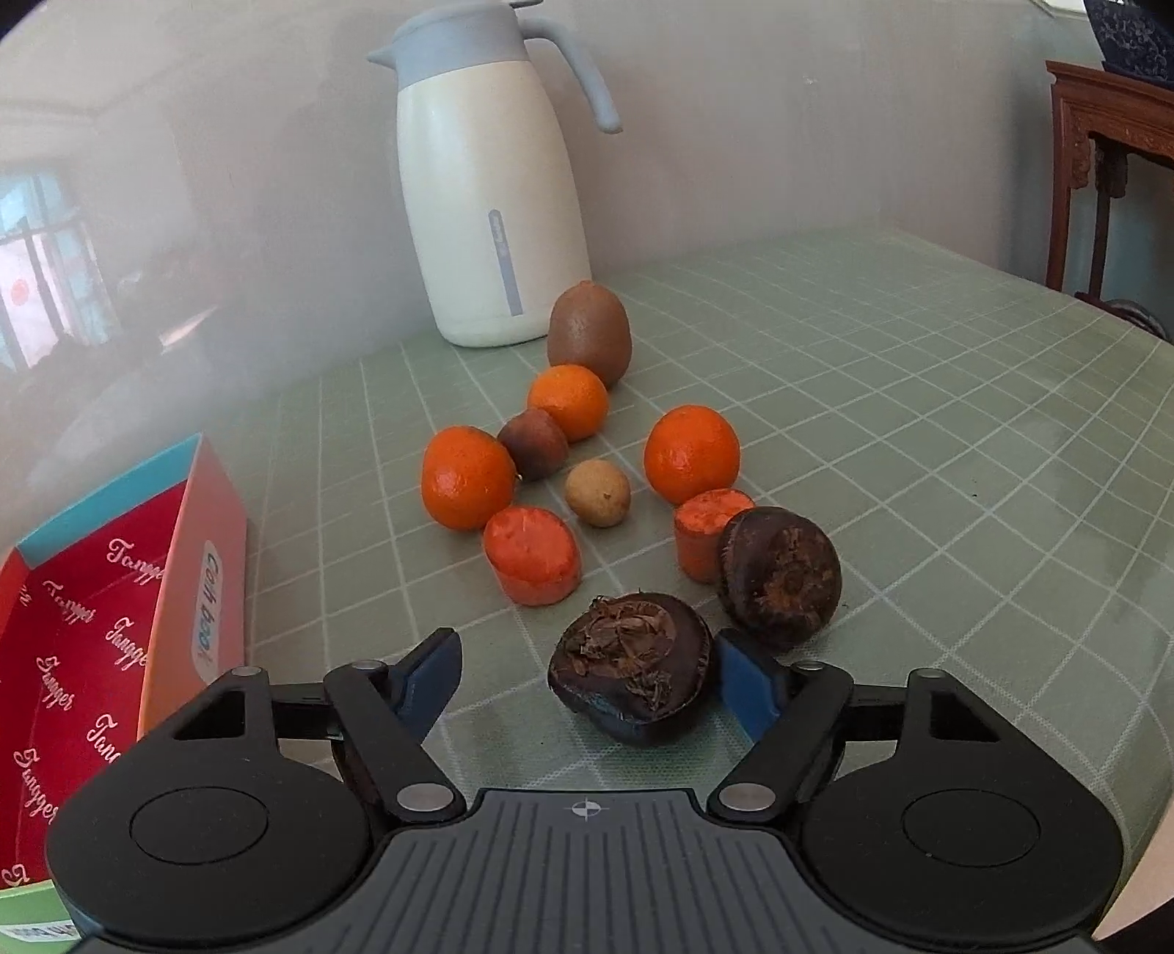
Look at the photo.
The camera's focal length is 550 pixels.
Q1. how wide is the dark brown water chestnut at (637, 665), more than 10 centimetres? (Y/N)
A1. N

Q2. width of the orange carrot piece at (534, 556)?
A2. around 3.0 centimetres

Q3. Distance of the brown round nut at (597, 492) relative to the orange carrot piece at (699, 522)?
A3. around 4.5 centimetres

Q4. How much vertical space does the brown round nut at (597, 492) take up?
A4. around 2.2 centimetres

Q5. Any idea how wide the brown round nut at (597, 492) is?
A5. around 2.5 centimetres

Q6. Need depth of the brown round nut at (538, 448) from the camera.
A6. around 23.3 centimetres

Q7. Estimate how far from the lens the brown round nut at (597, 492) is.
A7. around 20.6 centimetres

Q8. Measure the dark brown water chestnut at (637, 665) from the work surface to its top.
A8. around 3.0 centimetres

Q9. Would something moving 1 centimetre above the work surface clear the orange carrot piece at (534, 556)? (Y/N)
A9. N

